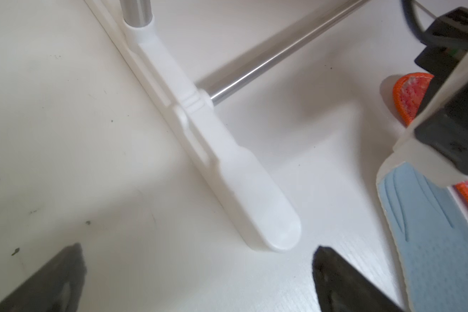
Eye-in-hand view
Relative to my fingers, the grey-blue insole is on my right.
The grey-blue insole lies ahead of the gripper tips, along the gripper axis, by 1.9 inches.
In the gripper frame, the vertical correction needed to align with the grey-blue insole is 4.4 inches down.
